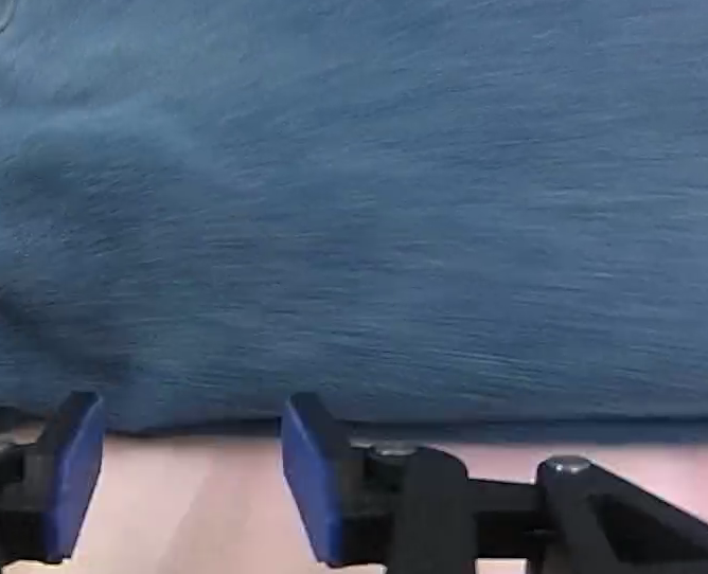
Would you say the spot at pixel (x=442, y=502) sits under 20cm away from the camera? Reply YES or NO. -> YES
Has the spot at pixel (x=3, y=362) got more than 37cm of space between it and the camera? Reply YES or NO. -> NO
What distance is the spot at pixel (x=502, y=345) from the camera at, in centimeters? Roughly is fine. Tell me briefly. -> The distance between the lens and the spot at pixel (x=502, y=345) is 16cm.
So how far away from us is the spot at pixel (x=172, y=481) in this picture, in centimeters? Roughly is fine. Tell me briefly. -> Measured from the camera, the spot at pixel (x=172, y=481) is 16cm away.
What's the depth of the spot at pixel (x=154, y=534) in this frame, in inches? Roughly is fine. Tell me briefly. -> From where the picture was taken, the spot at pixel (x=154, y=534) is about 6in away.
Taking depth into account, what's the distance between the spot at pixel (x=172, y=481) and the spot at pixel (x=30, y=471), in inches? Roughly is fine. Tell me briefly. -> The 3D distance between the spot at pixel (x=172, y=481) and the spot at pixel (x=30, y=471) comes to 3in.
